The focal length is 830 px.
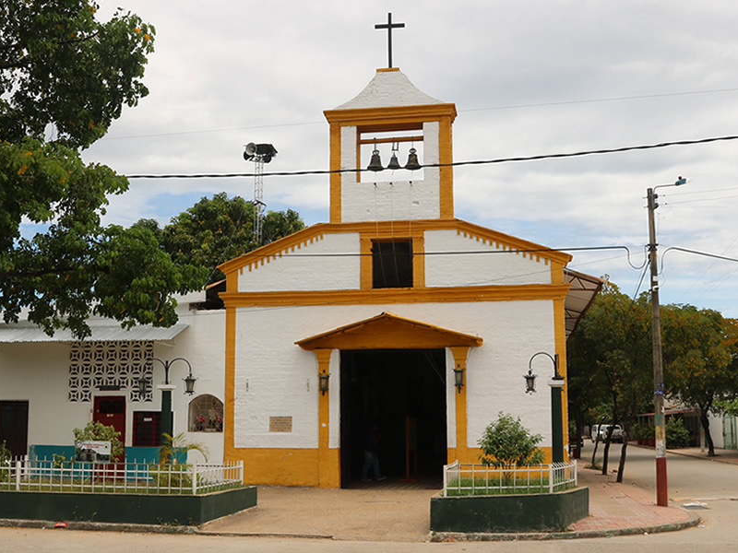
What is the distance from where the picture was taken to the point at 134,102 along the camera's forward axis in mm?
15336

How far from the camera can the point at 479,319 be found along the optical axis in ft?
66.2

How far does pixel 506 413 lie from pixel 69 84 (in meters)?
11.9

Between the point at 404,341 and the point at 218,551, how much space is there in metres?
9.18

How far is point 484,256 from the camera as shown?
67.1 ft

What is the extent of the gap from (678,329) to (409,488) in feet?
31.3

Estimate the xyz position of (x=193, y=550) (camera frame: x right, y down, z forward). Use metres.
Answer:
(-2.48, 3.88, 11.73)

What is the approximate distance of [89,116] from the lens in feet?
48.5

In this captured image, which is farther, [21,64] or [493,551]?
[21,64]

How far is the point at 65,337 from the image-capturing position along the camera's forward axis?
21901 mm

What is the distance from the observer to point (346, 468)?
20521 mm

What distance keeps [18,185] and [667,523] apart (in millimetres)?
11889

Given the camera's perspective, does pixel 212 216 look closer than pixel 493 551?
No

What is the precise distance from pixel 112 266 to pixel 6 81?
381 centimetres

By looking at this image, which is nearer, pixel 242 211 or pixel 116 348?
pixel 116 348

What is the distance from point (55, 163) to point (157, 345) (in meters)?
10.2

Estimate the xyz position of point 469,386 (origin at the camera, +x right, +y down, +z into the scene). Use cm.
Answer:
(242, 266, 1987)

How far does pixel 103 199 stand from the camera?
14.1 meters

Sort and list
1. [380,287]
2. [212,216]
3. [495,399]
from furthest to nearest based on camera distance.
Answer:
[212,216], [380,287], [495,399]

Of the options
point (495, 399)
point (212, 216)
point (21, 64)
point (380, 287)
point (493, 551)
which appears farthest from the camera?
point (212, 216)

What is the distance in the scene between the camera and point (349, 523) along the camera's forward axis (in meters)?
14.4

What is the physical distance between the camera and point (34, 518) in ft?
46.9

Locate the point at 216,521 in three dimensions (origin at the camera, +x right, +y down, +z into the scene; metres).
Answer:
(-2.64, 4.24, 14.35)
